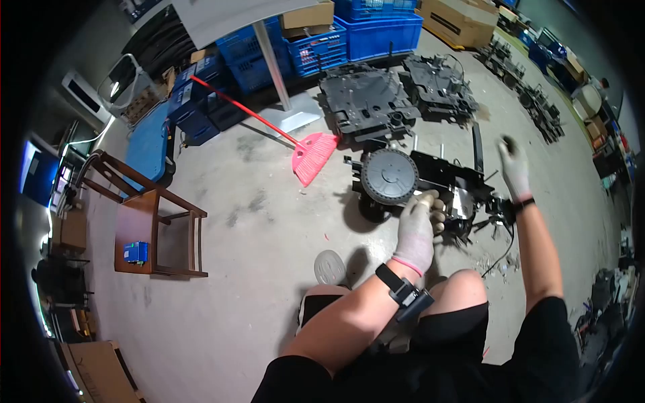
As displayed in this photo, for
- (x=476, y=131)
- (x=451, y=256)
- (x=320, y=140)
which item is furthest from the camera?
(x=320, y=140)

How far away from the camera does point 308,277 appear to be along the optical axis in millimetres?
884

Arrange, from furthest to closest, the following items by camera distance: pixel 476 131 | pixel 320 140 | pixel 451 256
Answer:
pixel 320 140 → pixel 451 256 → pixel 476 131

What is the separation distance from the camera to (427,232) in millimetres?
297

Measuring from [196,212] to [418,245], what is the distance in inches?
41.37

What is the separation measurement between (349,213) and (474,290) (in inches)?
25.23

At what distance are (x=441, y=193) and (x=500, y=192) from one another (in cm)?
22.4

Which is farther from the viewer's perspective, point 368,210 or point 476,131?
point 368,210

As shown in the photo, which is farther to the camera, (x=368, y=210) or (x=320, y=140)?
(x=320, y=140)

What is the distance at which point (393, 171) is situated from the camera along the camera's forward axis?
0.56 meters

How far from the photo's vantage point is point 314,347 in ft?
0.87

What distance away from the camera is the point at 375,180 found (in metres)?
0.55

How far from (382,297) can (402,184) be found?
0.35 meters

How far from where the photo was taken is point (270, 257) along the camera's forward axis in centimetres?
91.6

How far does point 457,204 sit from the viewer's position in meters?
0.55

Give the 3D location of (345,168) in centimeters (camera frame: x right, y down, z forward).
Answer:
(5.2, -23.1, 100.7)

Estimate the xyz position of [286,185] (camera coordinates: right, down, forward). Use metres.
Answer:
(-0.239, -0.146, 1.000)

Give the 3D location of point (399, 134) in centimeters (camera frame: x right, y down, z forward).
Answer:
(35.0, -43.9, 102.7)

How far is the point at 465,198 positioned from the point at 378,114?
573 millimetres

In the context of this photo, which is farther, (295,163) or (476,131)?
(295,163)

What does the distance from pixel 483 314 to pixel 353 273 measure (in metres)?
0.61

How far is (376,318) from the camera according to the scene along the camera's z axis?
281 mm

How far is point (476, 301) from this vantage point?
0.36 m
